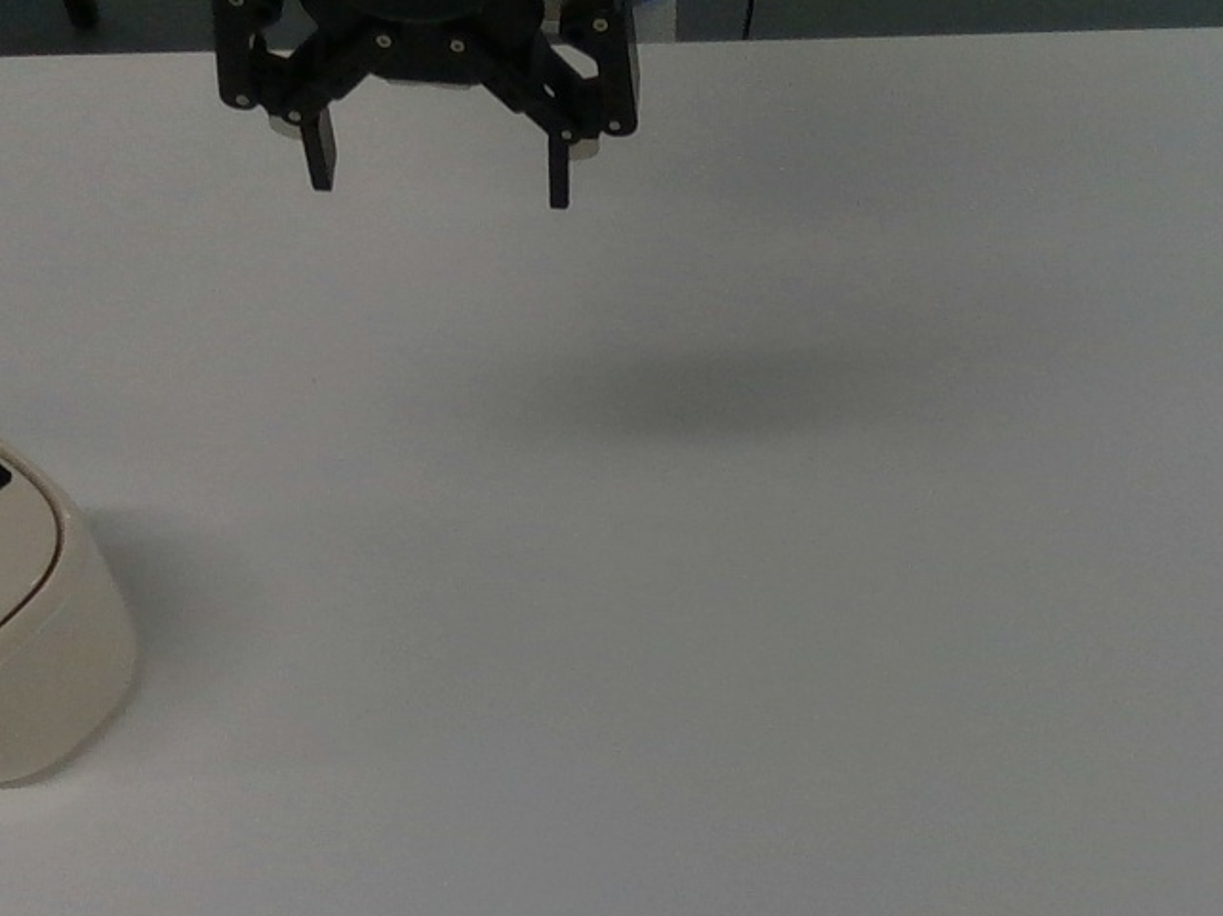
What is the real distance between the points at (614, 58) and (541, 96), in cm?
3.3
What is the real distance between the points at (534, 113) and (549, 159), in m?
0.025
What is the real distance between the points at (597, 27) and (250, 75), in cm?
12.9
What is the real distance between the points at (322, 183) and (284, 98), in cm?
4.5
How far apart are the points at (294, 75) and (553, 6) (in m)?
0.107
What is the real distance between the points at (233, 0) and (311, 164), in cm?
8.3
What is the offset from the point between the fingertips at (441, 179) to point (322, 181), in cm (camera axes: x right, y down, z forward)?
-4.4, 0.4, -1.2
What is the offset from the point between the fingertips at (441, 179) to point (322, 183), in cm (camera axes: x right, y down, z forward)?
-4.4, 0.5, -1.2
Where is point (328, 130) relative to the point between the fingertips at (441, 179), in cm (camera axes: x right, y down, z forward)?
-4.1, -1.5, -1.4
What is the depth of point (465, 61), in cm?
58.9
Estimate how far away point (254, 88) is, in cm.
61.4
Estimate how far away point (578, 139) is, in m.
0.631
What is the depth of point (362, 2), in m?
0.547
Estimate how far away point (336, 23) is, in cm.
58.6
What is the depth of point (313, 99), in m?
0.618
